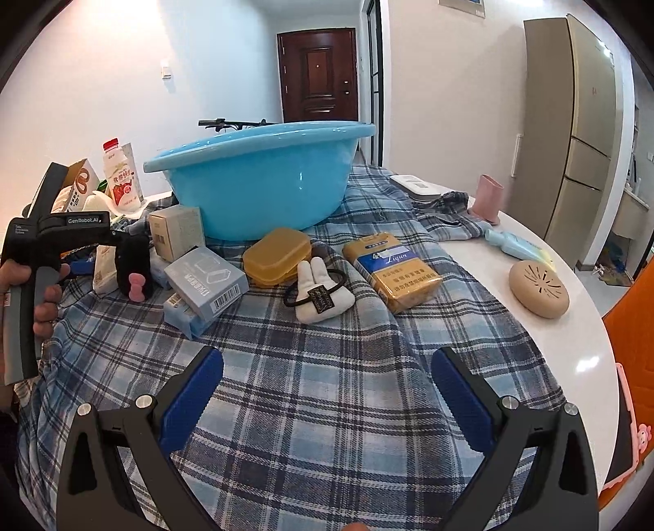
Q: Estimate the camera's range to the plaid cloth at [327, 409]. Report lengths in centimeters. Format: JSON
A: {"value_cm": 13.8}
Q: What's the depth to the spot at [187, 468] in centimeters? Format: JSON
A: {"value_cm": 10.0}
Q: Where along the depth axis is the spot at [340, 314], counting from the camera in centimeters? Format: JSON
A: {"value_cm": 19.9}
